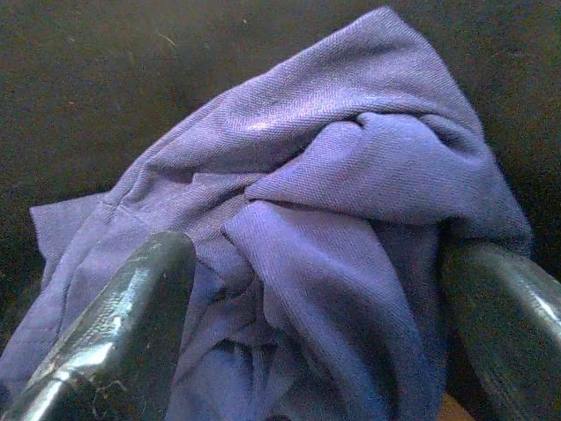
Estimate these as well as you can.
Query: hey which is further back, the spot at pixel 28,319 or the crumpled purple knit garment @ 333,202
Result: the spot at pixel 28,319
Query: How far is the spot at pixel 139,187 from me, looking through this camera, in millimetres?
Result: Around 122 mm.
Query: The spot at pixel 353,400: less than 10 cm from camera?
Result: yes
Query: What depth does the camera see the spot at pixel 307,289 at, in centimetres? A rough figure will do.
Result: Roughly 8 cm.
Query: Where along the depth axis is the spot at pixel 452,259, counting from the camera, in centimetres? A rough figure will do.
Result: Somewhere near 9 cm.
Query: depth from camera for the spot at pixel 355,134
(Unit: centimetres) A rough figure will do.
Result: Roughly 9 cm.
